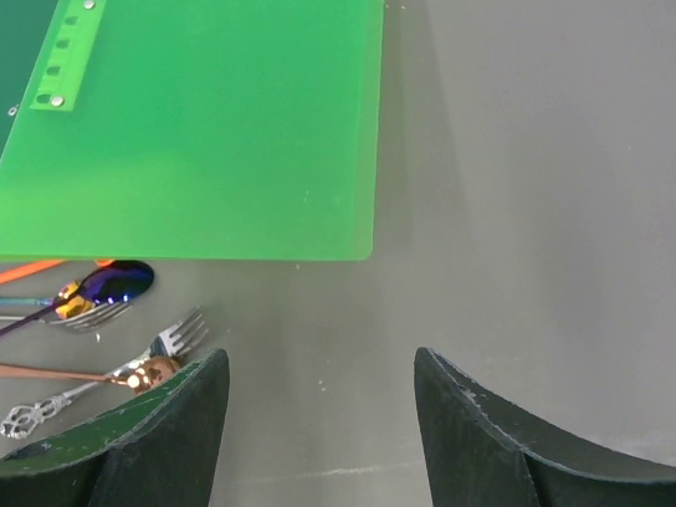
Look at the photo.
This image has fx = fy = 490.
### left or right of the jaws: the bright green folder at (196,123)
left

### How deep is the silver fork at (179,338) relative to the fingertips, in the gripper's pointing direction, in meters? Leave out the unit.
0.125

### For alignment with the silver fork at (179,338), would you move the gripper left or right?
left

